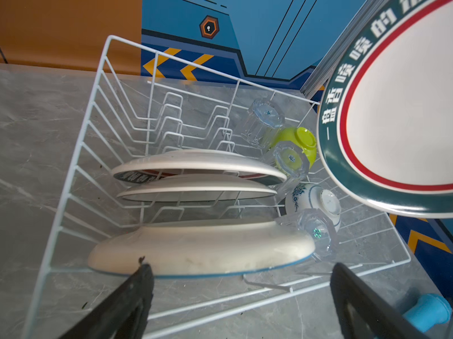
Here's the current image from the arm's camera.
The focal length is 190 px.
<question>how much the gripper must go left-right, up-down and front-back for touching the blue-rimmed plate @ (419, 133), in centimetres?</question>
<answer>14 right, 4 up and 8 forward</answer>
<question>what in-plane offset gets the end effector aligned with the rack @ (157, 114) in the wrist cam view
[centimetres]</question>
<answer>17 left and 0 up</answer>
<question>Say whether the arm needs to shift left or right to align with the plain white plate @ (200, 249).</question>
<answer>left</answer>
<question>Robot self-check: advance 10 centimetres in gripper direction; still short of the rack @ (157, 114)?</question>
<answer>Yes.</answer>
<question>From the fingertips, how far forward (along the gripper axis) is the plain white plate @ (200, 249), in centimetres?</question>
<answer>2</answer>
